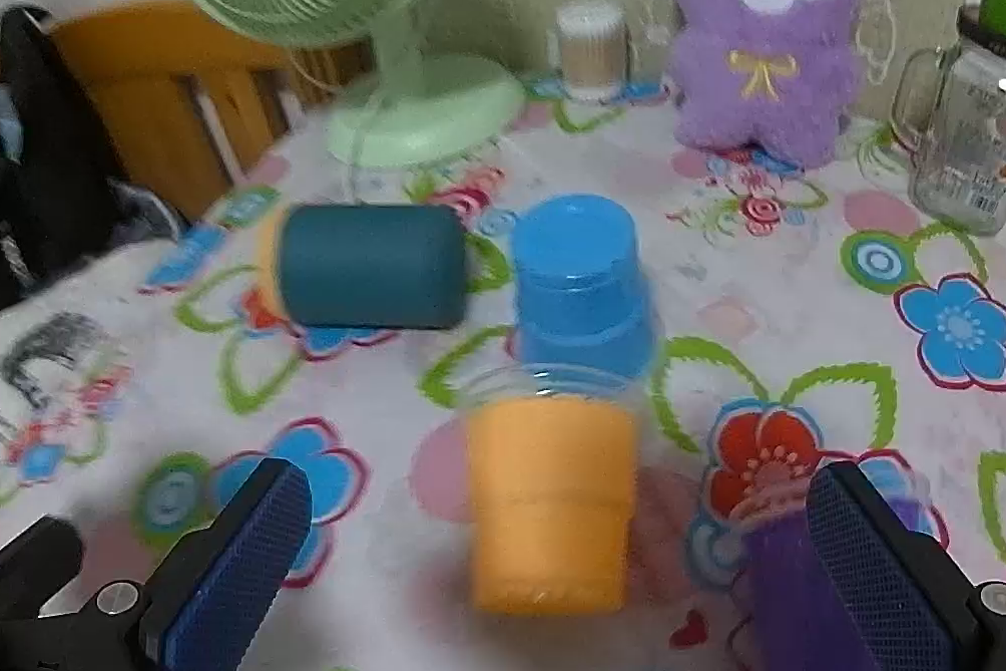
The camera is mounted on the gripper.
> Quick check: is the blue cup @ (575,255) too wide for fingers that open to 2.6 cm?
yes
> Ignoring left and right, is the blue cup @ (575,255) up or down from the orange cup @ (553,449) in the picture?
up
